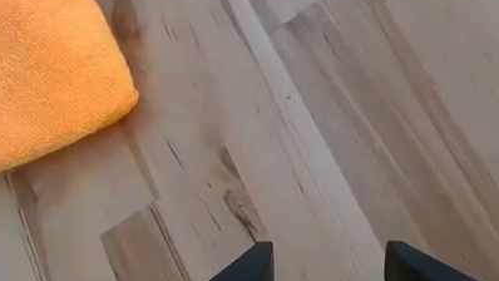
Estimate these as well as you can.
Prompt: Looking at this frame, should the TCP go left to align with the orange towel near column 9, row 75? (yes/no)
Response: yes

Prompt: How far is it, along the gripper's heading, from the fingertips to the orange towel? (Unit: cm) Roughly is fine. Spell it out.
Response: eleven centimetres

